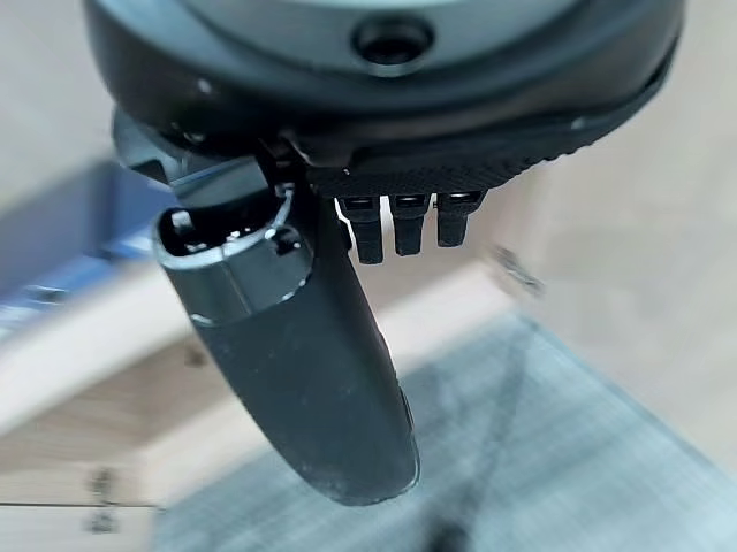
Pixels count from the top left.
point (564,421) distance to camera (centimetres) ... 59
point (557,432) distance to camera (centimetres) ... 59
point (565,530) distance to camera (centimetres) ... 53
